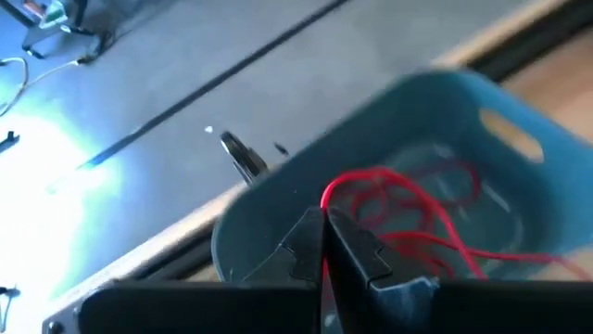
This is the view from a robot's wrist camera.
Does the grey-blue basket near (519,200) lie farther from the camera than the spot at pixel (134,123)? (Y/N)
N

The spot at pixel (380,69) is how far from the camera, in feet? Just the number.
4

Quick check: how far is the spot at pixel (576,108) from the spot at pixel (258,151), in feet? Just the number.
4

